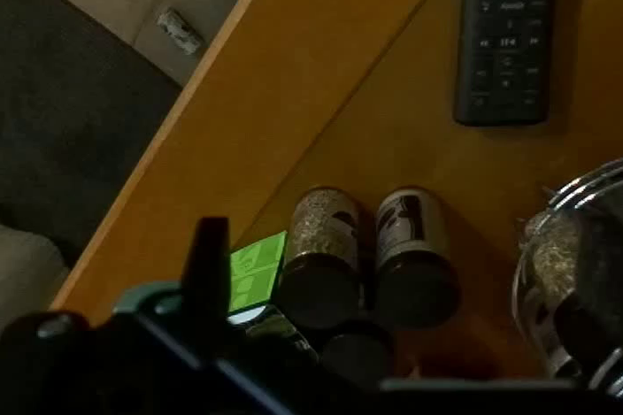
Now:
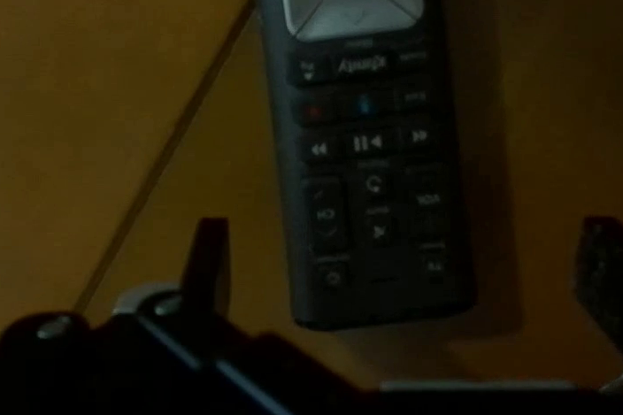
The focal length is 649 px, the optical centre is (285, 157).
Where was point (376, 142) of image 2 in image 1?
[512, 42]
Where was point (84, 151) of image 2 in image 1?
[357, 27]
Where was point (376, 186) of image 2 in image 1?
[508, 62]
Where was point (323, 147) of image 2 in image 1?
[486, 42]
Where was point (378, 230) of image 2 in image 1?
[505, 82]
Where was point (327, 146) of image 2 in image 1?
[488, 42]
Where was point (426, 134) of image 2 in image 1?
[537, 40]
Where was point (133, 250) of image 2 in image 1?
[374, 78]
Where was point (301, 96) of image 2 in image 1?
[479, 17]
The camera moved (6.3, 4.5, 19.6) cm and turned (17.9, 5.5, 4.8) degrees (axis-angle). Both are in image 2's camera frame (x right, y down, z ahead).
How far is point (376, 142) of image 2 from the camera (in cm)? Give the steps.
Match in image 1: (512, 42)
Lens distortion: small
Without the rotation = (512, 42) rotated by (-17.9, -5.5, -4.8) degrees = (440, 231)
Shift in y = 231 - 142 = 89 px
Pixels from centre = 231 - 157 = 74 px
Depth = (focal length * move down - pixels from centre * move ahead) / shift = (649 * 4.5 - 74 * 19.6) / 89 = (2920.5 - 1450.4) / 89 = 1470.1 / 89 = 16.5 cm
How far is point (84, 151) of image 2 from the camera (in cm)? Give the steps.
Match in image 1: (357, 27)
Lens distortion: small
Without the rotation = (357, 27) rotated by (-17.9, -5.5, -4.8) degrees = (291, 229)
Shift in x = 291 - 84 = 207 px
Pixels from centre = 291 - 285 = 6 px
Depth = (focal length * move right - pixels from centre * move ahead) / shift = (649 * 6.3 - 6 * 19.6) / 207 = (4088.7 - 117.6) / 207 = 3971.1 / 207 = 19.2 cm
